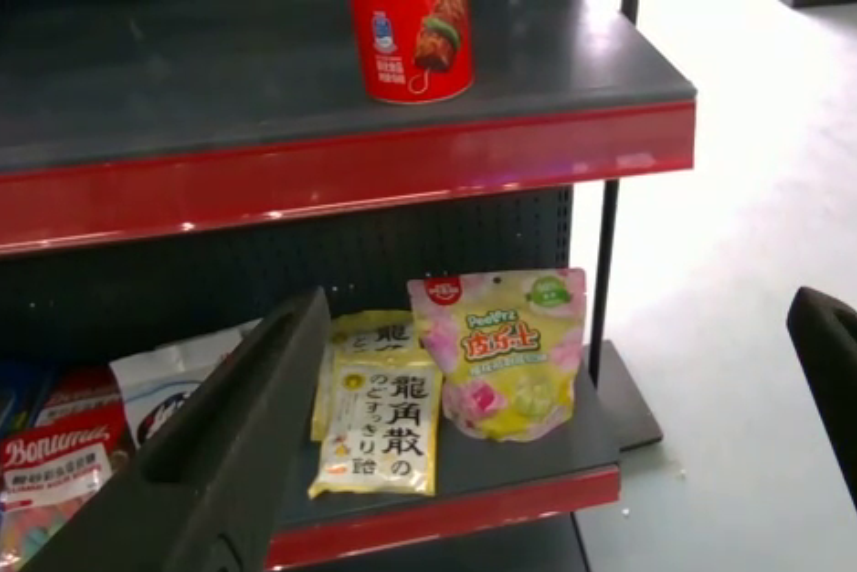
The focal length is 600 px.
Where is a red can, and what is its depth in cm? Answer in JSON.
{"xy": [413, 46], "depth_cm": 31.9}
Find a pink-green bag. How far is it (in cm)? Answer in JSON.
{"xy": [503, 357], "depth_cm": 62.3}
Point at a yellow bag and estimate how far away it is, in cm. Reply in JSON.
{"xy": [377, 426], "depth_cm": 67.1}
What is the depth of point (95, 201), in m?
0.307
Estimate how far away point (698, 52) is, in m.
2.795
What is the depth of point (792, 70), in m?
2.702
